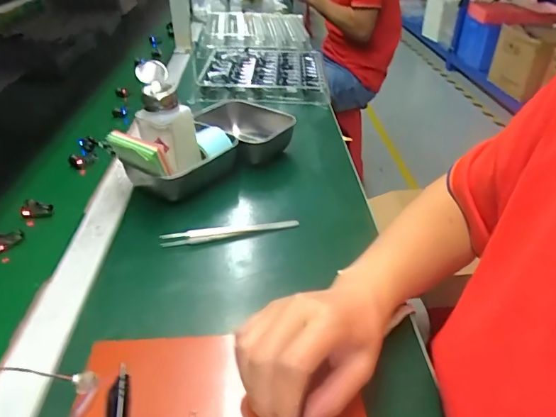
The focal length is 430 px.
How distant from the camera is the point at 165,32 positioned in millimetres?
1158

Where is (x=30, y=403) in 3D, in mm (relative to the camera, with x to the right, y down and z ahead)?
(-180, 141, 310)

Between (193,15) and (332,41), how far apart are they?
0.503 m

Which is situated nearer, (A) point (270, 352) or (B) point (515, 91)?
(A) point (270, 352)

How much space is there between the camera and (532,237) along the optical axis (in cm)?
25.5

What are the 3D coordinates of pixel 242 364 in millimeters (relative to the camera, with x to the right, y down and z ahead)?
(-22, 97, 267)

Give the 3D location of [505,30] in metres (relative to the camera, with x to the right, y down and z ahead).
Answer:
(1.193, -0.933, 2.271)

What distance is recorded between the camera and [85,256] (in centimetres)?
44.4

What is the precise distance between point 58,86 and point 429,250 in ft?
2.956

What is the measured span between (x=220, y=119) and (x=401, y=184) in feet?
4.531

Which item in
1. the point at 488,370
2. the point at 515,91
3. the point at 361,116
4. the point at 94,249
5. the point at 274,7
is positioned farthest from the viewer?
the point at 515,91

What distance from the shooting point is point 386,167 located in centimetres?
186.9

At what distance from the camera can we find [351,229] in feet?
1.623

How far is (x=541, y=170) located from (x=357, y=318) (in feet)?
0.479

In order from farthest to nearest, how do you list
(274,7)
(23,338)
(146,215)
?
(274,7) > (146,215) > (23,338)

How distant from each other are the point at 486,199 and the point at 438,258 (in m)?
0.065

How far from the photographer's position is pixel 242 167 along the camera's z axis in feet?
1.905

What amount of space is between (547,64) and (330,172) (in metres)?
2.023

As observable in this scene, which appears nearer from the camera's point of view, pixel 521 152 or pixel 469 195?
pixel 521 152

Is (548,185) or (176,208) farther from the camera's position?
(176,208)

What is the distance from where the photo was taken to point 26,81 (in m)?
0.886

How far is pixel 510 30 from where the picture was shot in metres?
2.252

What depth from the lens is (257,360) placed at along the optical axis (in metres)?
0.256
